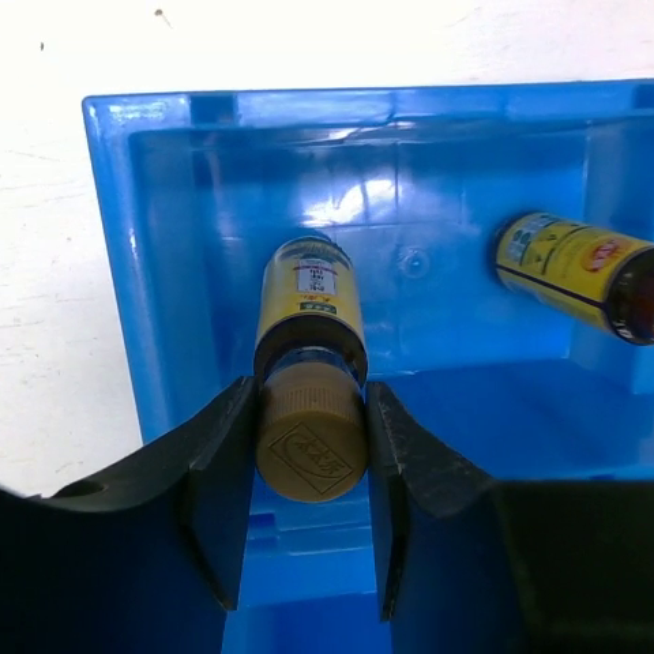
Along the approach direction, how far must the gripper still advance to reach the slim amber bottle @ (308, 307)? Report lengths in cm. 3.1 centimeters along the approach axis.
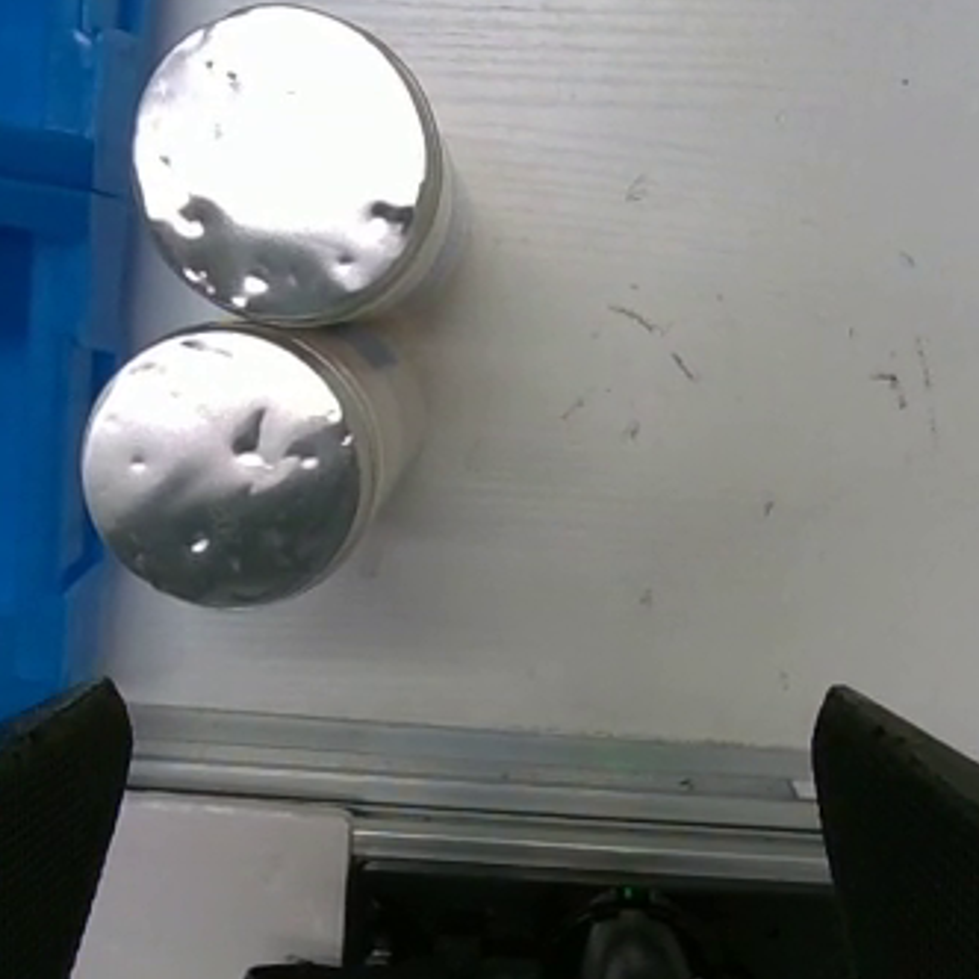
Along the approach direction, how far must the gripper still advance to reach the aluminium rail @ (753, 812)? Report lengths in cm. 11.3 centimeters along the approach axis.
